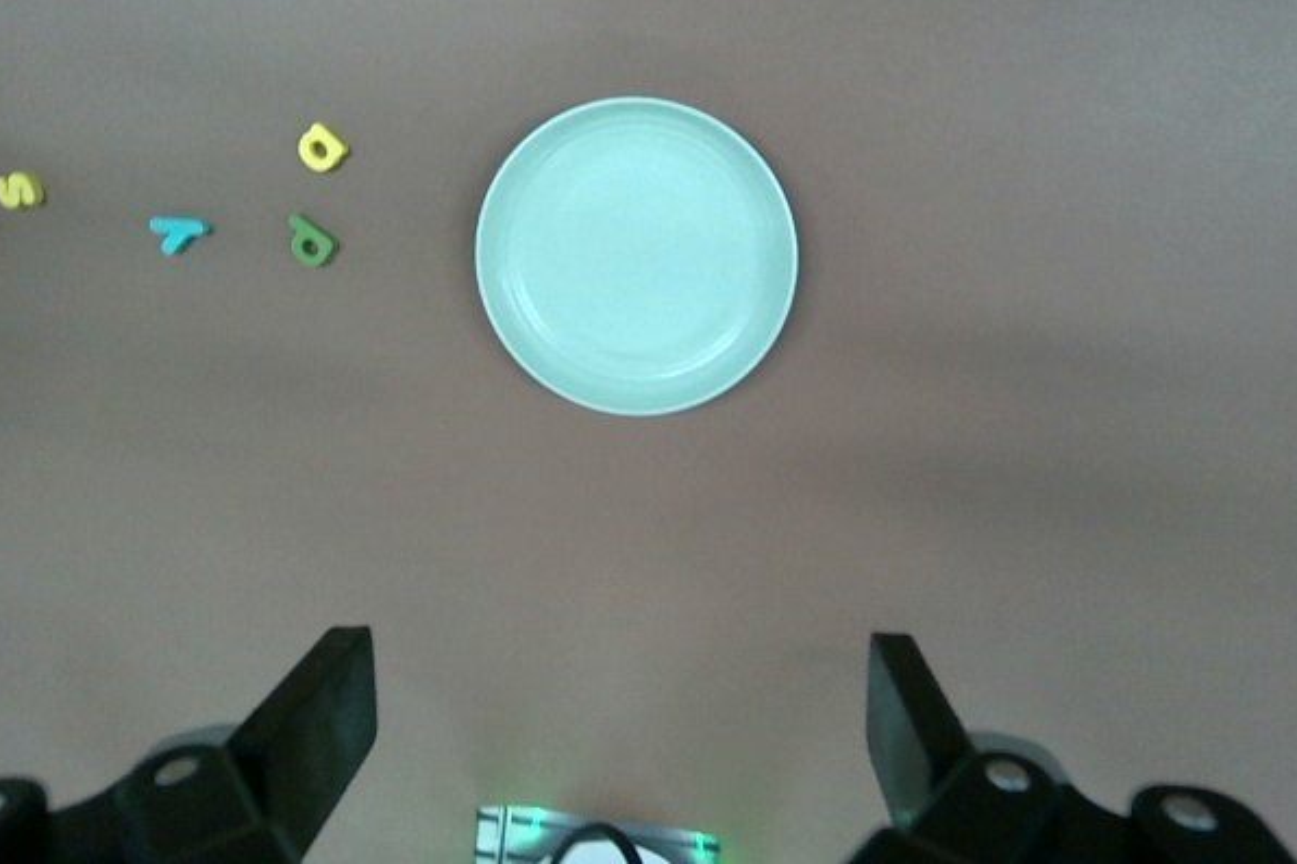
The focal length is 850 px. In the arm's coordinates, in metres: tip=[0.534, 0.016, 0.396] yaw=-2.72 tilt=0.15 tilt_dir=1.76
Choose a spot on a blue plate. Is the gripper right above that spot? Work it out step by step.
Blue plate: at (638, 260)
Going straight down, the gripper lands at: (681, 282)
Gap right in the picture ≈ -0.027 m
Gap up in the picture ≈ 0.014 m
Picture right, in the arm's axes = (cos(yaw), sin(yaw)) = (cos(-2.72), sin(-2.72)) = (-0.912, -0.409)
Picture up, in the arm's axes = (-sin(yaw), cos(yaw)) = (0.409, -0.912)
Move = gap right × picture right + gap up × picture up = -0.027 × (-0.912, -0.409) + 0.014 × (0.409, -0.912) = (0.030, -0.002) m
Target = tip + move = (0.534, 0.016) + (0.030, -0.002) = (0.564, 0.014) m
Length of the move = √(0.030² + (-0.002)²) = 0.030 m
Lined up (within 0.02 m)? 0.030 ≥ 0.02, so no
